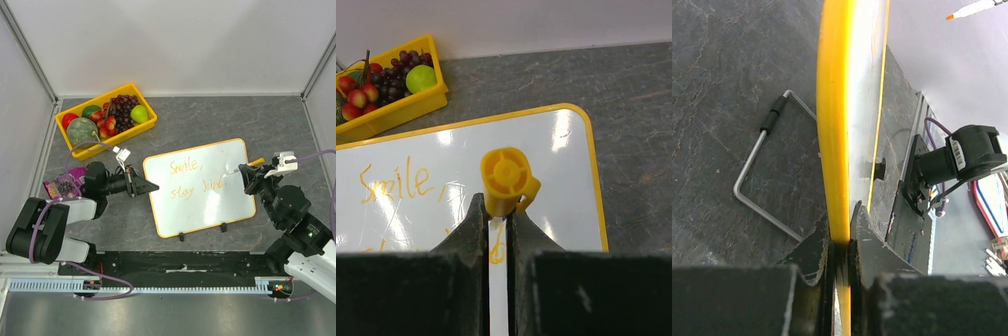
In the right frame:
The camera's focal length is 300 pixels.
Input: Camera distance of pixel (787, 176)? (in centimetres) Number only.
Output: 29.7
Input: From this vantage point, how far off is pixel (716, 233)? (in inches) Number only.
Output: 8.7
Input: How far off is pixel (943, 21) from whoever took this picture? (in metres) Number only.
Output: 0.685
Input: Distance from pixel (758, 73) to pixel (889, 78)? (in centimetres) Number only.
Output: 38.5
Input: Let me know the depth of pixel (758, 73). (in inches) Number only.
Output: 12.3
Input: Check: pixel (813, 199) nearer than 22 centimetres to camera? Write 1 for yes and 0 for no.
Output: 0
